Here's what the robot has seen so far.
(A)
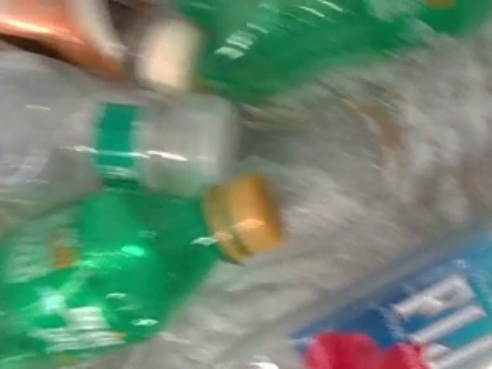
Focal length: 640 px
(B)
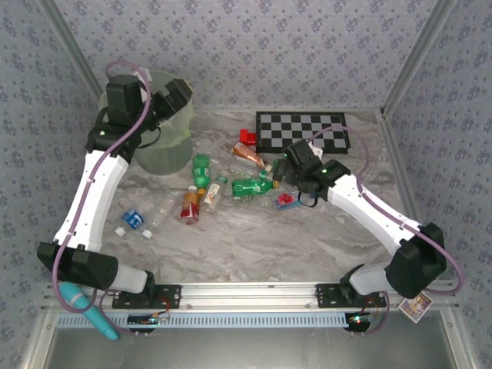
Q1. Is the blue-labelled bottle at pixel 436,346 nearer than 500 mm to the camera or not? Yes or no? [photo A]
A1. Yes

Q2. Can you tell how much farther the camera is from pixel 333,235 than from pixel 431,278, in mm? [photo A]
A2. 64 mm

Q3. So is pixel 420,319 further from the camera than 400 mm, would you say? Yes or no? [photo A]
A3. No

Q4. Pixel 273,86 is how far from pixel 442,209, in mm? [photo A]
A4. 82 mm

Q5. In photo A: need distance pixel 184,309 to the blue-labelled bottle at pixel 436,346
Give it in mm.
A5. 121 mm

